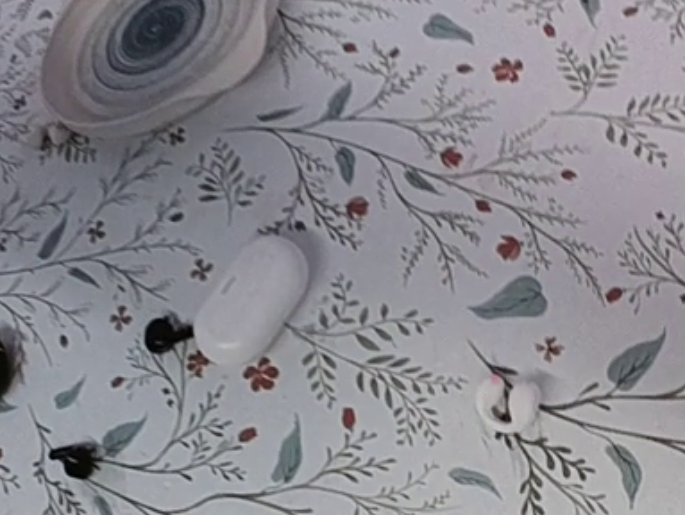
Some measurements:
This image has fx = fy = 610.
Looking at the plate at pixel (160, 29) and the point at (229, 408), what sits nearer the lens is the point at (229, 408).
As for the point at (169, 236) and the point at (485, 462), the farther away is the point at (169, 236).
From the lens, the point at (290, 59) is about 35.2 cm away.
